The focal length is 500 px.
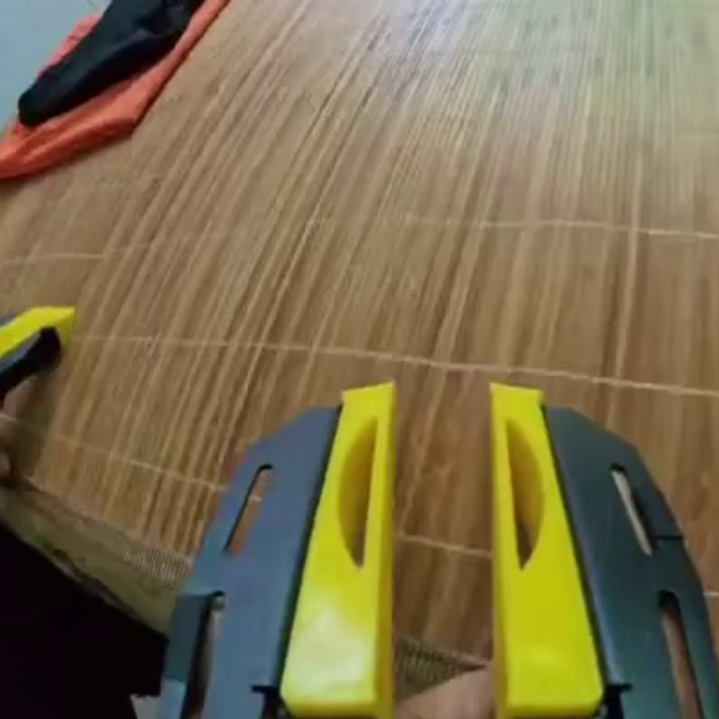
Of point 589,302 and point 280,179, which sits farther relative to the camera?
point 280,179

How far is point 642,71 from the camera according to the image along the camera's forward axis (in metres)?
0.209

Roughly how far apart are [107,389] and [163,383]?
0.047 m

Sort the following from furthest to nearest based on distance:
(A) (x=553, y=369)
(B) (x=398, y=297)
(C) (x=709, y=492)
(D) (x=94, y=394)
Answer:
(D) (x=94, y=394) > (B) (x=398, y=297) > (A) (x=553, y=369) > (C) (x=709, y=492)

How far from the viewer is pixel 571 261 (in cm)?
17.7

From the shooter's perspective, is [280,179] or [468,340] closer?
[468,340]

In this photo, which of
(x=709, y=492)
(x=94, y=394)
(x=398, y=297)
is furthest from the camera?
(x=94, y=394)

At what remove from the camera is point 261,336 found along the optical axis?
0.737ft

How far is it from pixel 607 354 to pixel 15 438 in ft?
1.123

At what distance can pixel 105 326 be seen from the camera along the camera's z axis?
0.947ft

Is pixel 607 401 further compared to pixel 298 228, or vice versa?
pixel 298 228

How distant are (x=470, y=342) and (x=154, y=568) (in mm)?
163

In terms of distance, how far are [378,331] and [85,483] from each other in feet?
0.566

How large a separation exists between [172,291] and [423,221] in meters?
0.143

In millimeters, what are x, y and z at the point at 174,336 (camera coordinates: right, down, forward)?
(-95, -13, 253)

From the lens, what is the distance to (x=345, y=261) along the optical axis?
0.733ft

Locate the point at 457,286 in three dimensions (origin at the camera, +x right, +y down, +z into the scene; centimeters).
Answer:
(3.8, -2.9, 19.2)

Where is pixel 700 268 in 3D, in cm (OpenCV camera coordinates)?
(12.1, -3.6, 15.4)

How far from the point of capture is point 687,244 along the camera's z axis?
16.0 cm

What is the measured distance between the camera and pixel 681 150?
179 millimetres

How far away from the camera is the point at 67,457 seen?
0.256 meters

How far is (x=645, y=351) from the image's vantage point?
5.91 inches

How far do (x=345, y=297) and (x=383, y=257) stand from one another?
23 millimetres
